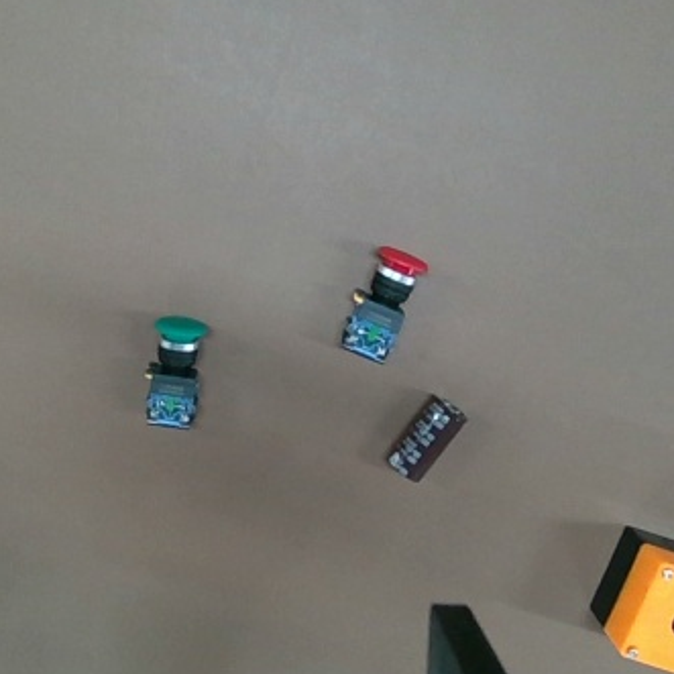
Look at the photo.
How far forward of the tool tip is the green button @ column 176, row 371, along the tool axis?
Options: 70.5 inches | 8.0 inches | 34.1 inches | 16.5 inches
16.5 inches
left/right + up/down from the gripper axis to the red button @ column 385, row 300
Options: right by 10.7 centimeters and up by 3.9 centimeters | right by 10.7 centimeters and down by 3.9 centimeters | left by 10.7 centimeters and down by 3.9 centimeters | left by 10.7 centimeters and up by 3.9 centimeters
right by 10.7 centimeters and up by 3.9 centimeters
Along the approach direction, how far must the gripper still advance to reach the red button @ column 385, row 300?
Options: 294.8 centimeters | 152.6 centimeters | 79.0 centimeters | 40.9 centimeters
40.9 centimeters
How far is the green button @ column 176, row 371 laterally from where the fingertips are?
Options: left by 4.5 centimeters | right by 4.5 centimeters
left by 4.5 centimeters
